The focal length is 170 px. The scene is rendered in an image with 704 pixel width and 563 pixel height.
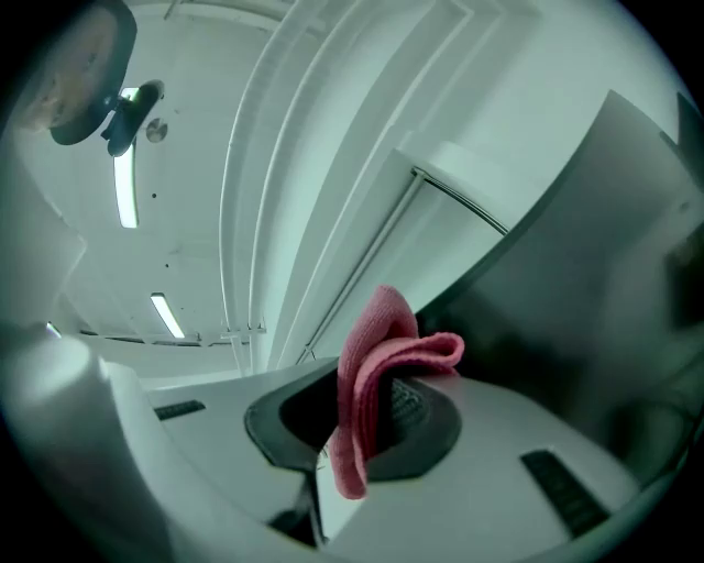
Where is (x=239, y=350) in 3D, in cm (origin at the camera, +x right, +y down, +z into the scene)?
(-131.4, 81.2, 156.5)

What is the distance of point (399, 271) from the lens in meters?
0.781

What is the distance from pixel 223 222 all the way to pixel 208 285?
2.146 meters

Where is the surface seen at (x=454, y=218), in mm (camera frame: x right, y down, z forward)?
(379, -230, 569)

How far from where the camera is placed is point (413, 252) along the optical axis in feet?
2.372

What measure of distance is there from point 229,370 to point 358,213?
164.89 inches

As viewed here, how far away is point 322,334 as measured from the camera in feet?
4.566

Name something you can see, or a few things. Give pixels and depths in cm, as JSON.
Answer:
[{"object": "cloth", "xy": [378, 362], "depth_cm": 7.6}]

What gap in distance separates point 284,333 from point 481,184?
6.098ft

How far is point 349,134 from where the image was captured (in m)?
0.599

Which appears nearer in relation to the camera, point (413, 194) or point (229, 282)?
point (413, 194)

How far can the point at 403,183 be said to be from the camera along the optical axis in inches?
26.63

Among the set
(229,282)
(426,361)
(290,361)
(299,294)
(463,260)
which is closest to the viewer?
(426,361)

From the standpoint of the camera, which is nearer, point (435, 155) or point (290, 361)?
point (435, 155)

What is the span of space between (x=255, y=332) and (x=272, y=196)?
1.253 metres

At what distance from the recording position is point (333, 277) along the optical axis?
98.9 centimetres

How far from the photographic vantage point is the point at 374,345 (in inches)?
3.43

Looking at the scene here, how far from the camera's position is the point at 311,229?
897 millimetres
